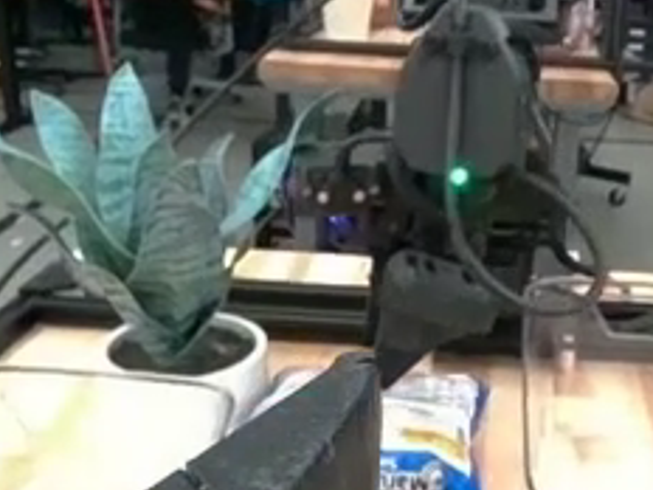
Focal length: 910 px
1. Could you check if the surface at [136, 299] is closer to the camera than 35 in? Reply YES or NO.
YES
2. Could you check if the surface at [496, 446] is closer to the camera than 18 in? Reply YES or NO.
NO
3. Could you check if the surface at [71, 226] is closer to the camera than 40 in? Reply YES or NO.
YES
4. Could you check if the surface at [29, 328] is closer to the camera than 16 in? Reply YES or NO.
NO
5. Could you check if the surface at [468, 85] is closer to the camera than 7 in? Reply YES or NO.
NO
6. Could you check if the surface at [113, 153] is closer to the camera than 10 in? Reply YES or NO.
NO
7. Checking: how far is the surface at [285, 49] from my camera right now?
approx. 82.7 in
